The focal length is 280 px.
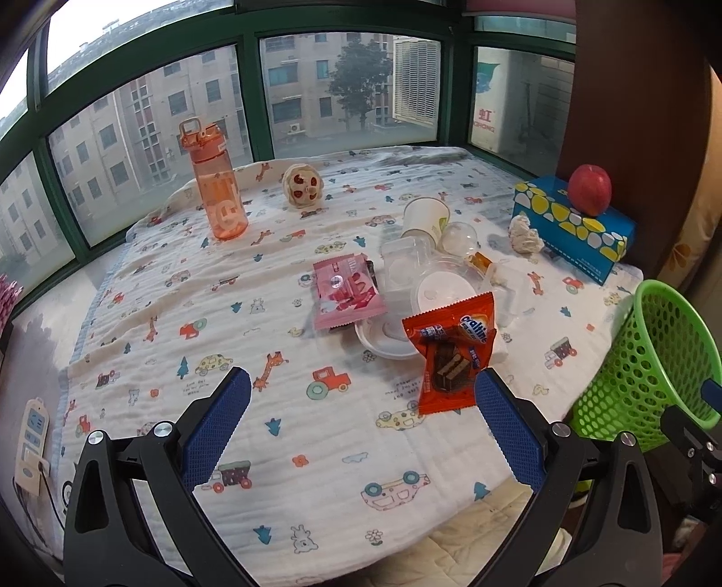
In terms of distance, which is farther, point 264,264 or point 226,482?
point 264,264

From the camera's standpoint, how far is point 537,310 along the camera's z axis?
31.6 cm

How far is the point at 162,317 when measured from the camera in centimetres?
34.0

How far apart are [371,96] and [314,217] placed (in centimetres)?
46.9

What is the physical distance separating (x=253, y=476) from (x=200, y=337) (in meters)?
0.194

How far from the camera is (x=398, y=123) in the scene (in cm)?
76.2

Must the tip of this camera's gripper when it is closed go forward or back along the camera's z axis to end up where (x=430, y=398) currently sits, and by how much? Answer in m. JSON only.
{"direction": "forward", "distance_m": 0.108}

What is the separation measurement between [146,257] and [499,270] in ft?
2.181

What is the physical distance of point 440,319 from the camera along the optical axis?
0.233 metres

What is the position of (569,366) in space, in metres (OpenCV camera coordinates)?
(0.239, 0.087, 0.249)

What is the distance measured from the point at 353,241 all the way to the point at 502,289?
241 mm

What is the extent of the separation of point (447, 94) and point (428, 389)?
89.7cm

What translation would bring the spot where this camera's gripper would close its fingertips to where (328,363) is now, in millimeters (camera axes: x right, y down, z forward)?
(-36, 41, 156)

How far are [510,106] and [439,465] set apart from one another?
1.175m

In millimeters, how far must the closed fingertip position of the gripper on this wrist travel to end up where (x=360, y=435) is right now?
135

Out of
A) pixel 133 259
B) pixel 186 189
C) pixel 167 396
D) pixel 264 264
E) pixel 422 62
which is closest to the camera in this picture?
pixel 167 396

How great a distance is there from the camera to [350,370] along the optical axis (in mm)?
279

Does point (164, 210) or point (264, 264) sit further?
point (164, 210)

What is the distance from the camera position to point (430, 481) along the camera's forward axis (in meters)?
0.189

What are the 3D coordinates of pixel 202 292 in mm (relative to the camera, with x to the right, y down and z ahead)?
(-246, 1, 375)

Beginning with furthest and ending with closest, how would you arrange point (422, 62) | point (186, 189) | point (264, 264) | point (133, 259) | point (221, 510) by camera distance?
point (422, 62)
point (186, 189)
point (133, 259)
point (264, 264)
point (221, 510)

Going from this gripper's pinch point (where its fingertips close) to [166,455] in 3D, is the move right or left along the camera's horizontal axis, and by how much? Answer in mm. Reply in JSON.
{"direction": "left", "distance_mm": 53}

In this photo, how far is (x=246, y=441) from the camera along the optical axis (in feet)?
0.726

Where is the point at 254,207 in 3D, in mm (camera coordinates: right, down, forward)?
(-242, -189, 566)

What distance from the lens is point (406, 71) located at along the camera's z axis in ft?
2.113

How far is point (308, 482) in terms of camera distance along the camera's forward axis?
7.68 inches

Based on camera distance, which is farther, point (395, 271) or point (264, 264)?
point (264, 264)
